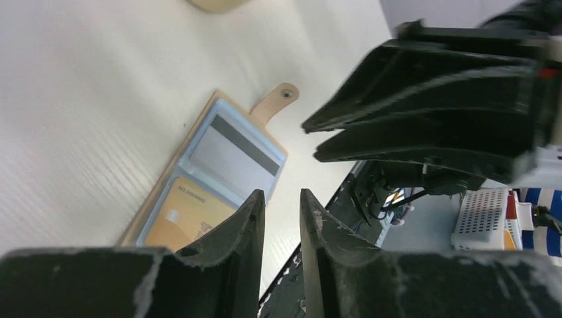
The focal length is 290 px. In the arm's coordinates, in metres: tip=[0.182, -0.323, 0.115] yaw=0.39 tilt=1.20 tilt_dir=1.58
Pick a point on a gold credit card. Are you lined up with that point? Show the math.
Gold credit card: at (192, 212)
Going straight down, the gripper lands at: (191, 200)
Error right in the image ≈ 0.001 m
Error up in the image ≈ -0.009 m
Image right, in the arm's axes = (cos(yaw), sin(yaw)) = (cos(0.39), sin(0.39)) = (0.925, 0.380)
Image up, in the arm's axes = (-sin(yaw), cos(yaw)) = (-0.380, 0.925)
Move = error right · image right + error up · image up = 0.001 · (0.925, 0.380) + (-0.009) · (-0.380, 0.925) = (0.004, -0.008) m
New position = tip + move = (0.182, -0.323) + (0.004, -0.008) = (0.186, -0.331) m
Distance to move = √(0.004² + (-0.008)²) = 0.009 m
Lined up (within 0.02 m)? 0.009 < 0.02, so yes
